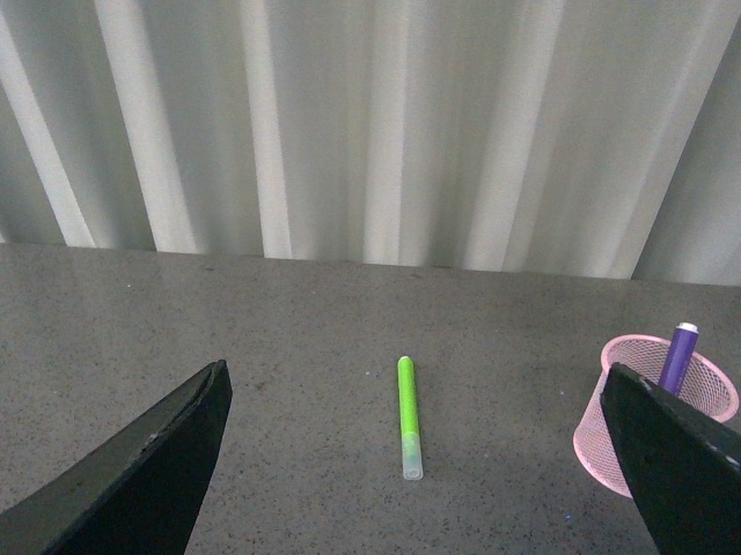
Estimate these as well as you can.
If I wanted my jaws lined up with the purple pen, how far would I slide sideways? 23.3cm to the right
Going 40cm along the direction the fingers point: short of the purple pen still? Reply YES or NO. NO
